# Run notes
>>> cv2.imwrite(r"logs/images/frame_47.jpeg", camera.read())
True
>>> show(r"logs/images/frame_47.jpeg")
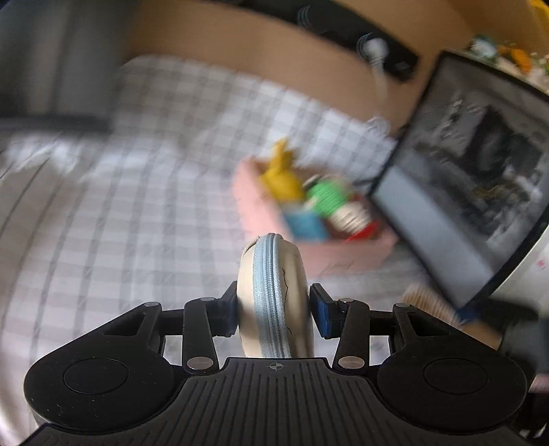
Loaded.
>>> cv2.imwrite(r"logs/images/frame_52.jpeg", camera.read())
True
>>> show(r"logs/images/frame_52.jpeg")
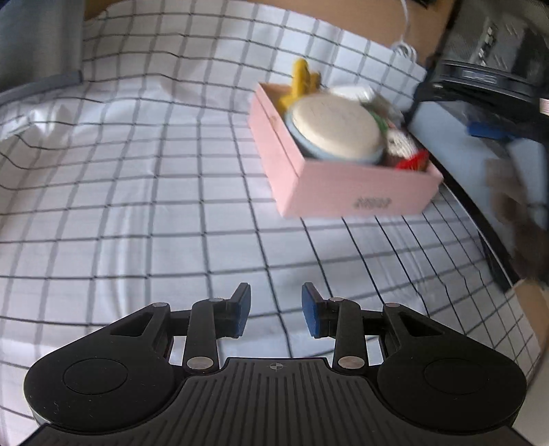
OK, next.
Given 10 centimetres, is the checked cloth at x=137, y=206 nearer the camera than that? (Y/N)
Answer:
N.
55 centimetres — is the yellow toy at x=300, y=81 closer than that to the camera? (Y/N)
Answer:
Y.
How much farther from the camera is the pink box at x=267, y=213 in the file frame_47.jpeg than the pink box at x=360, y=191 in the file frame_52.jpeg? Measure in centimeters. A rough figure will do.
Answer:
8 centimetres.
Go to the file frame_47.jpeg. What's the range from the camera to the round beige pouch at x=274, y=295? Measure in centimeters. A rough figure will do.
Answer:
12 centimetres.
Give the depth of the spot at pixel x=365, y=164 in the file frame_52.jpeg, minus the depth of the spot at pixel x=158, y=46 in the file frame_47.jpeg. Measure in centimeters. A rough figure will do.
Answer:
-10 centimetres.
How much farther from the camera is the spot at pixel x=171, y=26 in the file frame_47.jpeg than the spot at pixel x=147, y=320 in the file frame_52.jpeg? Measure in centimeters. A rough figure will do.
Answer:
22 centimetres.
